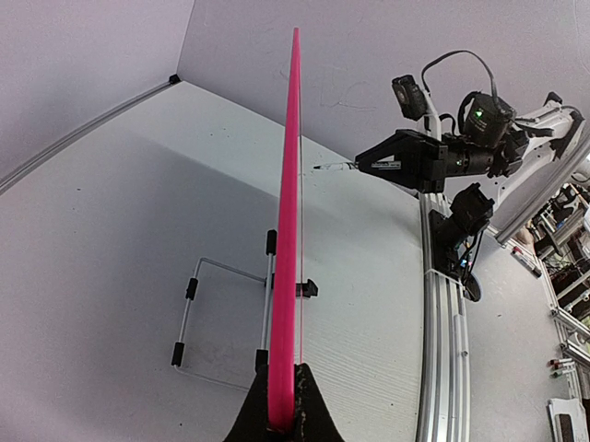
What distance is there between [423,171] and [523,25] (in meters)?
0.531

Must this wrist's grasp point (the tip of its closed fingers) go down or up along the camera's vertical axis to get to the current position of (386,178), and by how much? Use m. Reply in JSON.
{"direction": "up", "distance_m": 0.100}

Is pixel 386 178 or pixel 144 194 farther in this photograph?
pixel 144 194

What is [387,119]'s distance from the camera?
718 millimetres

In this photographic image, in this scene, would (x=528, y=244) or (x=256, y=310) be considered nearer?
(x=256, y=310)

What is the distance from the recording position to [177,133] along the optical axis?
0.598 metres

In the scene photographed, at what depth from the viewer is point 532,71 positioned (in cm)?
52.7

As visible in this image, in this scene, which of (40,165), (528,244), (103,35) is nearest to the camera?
(40,165)

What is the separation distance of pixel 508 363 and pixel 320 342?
42.4 centimetres

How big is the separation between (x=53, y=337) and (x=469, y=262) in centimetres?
76.1

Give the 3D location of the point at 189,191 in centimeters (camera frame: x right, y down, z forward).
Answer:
(-16.1, -4.1, 50.2)

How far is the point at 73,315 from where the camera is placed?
11.66 inches

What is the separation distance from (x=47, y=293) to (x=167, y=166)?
0.300m

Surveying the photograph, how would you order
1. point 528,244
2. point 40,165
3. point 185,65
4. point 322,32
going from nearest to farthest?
point 40,165, point 322,32, point 185,65, point 528,244

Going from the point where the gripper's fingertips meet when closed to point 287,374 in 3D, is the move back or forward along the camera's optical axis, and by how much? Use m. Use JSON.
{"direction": "back", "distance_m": 0.023}

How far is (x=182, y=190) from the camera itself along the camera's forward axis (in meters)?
0.496

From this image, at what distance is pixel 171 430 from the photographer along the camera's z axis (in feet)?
0.849

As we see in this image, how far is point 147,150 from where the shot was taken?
0.532 m

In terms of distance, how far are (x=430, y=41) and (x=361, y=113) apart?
246 mm

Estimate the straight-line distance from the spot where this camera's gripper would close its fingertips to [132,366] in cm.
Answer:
28.4

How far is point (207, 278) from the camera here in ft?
1.329

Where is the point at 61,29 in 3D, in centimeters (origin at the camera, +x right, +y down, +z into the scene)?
(-36.9, -30.5, 35.7)

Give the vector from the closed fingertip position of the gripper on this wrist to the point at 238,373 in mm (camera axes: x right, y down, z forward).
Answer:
(-57, 132, 238)

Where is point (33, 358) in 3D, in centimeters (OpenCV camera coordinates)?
(-27.8, 15.7, 24.2)

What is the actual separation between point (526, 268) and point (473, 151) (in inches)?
26.22

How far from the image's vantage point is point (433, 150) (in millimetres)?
354

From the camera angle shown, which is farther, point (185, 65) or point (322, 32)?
point (185, 65)
